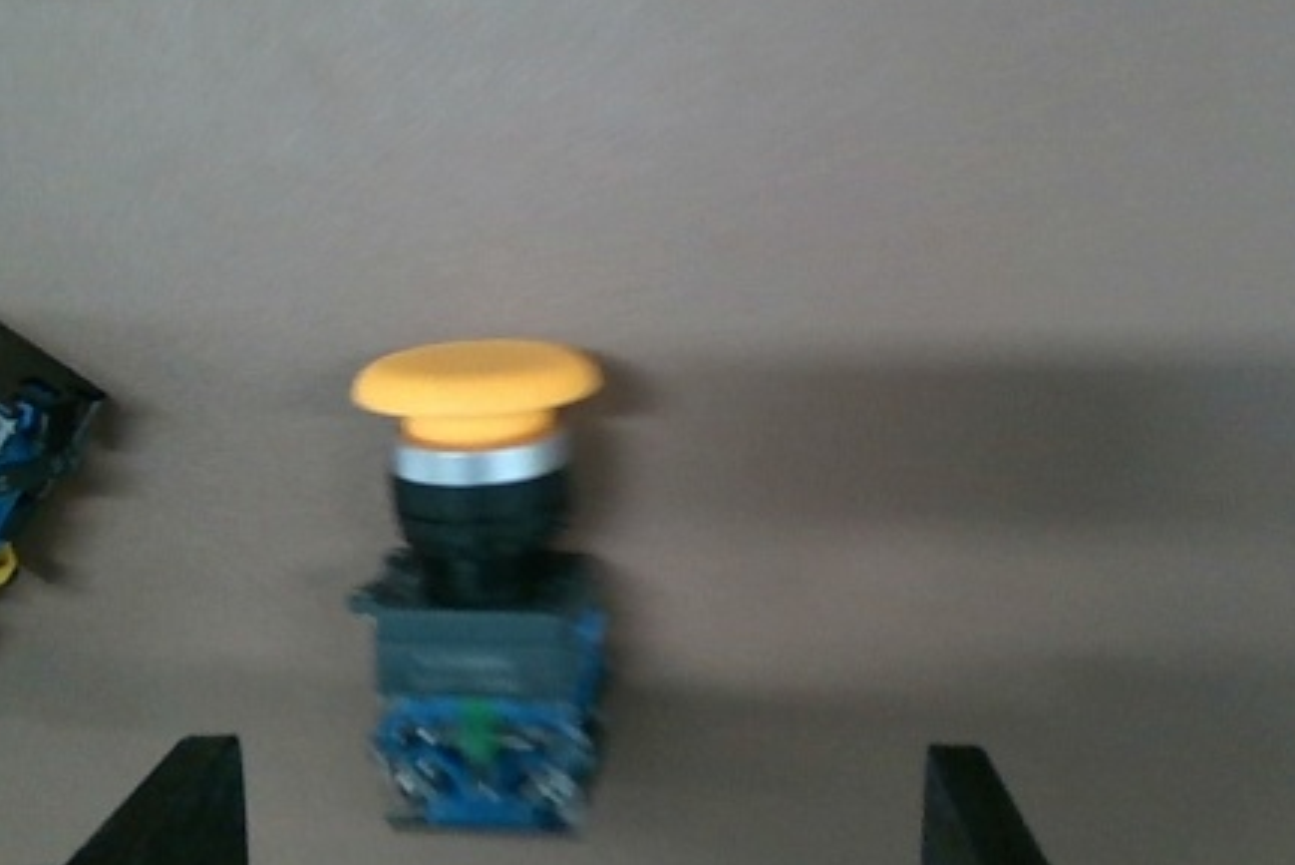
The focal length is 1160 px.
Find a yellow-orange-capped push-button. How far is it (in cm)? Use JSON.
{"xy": [474, 390], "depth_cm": 18.3}
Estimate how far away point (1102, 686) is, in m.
0.210
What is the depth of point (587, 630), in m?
0.200
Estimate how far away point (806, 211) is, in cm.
20.4
